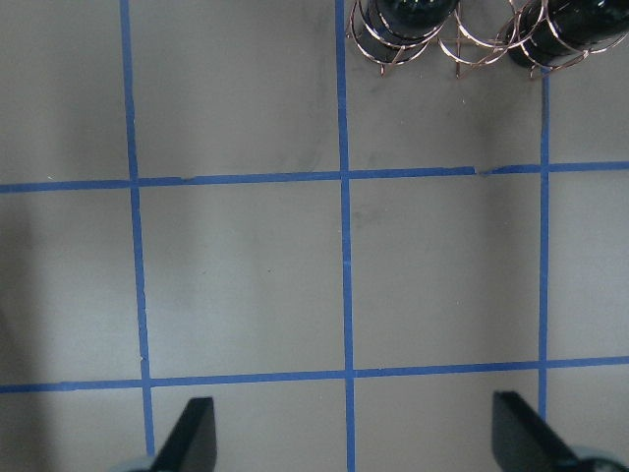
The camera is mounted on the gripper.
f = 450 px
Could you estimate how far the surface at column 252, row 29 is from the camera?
514 millimetres.
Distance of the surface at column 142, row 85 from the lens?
516 millimetres.
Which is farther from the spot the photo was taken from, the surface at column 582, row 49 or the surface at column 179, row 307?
The surface at column 179, row 307.
